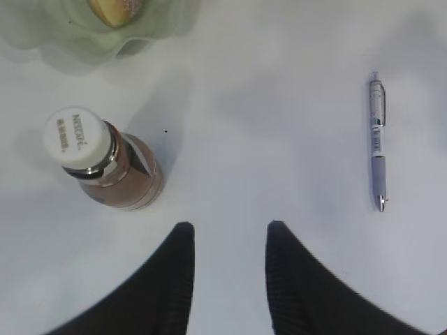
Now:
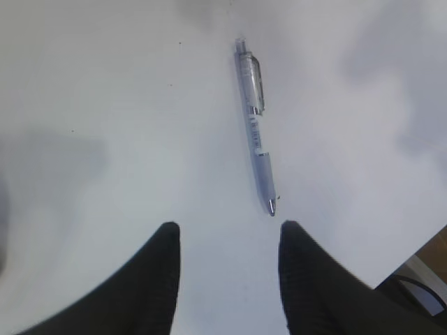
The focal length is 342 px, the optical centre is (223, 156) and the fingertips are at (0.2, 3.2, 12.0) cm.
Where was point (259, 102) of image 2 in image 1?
[382, 117]
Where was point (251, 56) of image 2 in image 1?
[380, 84]
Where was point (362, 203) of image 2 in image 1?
out of view
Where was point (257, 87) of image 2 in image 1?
[381, 107]
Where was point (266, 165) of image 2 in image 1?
[381, 165]
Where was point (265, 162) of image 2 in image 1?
[380, 163]
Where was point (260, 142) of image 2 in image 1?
[380, 146]
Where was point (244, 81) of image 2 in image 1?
[371, 101]
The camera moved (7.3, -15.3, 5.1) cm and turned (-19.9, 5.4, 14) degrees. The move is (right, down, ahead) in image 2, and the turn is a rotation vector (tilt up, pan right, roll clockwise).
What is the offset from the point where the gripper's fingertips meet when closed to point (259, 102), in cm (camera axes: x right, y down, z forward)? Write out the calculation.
In image 1: (382, 117)
Lens distortion: small
With the camera's turn undone = (382, 117) rotated by (19.9, -5.4, -14) degrees = (331, -47)
Shift in y = -47 − 102 = -149 px
Pixels from centre = -47 − 156 = -203 px
Depth = (focal length × move down − pixels from centre × move ahead) / shift = (342 × (-15.3) − (-203) × 5.1) / (-149) = (-5232.6 − (-1035.3)) / (-149) = -4197.3 / (-149) = 28.2 cm
Right of the camera = (x − centre x) × depth / focal length = (259 − 223) × 28.2 / 342 = 3.0 cm
Down from the camera = (y − centre y) × depth / focal length = (102 − 156) × 28.2 / 342 = -4.5 cm
From the fingertips = (right, down, depth) − fingertips = (3.0, -4.5, 28.2) − (0.2, 3.2, 12.0) = (2.8, -7.7, 16.2) cm
If I closed now, would that point be between the fingertips? no
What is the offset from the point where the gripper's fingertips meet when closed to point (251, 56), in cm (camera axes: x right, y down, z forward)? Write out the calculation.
In image 1: (380, 84)
Lens distortion: small
With the camera's turn undone = (380, 84) rotated by (19.9, -5.4, -14) degrees = (325, -88)
Shift in y = -88 − 56 = -144 px
Pixels from centre = -88 − 156 = -244 px
Depth = (focal length × move down − pixels from centre × move ahead) / shift = (342 × (-15.3) − (-244) × 5.1) / (-144) = (-5232.6 − (-1244.4)) / (-144) = -3988.2 / (-144) = 27.7 cm
Right of the camera = (x − centre x) × depth / focal length = (251 − 223) × 27.7 / 342 = 2.3 cm
Down from the camera = (y − centre y) × depth / focal length = (56 − 156) × 27.7 / 342 = -8.1 cm
From the fingertips = (right, down, depth) − fingertips = (2.3, -8.1, 27.7) − (0.2, 3.2, 12.0) = (2.1, -11.3, 15.7) cm
If I closed now, would that point be between the fingertips? no
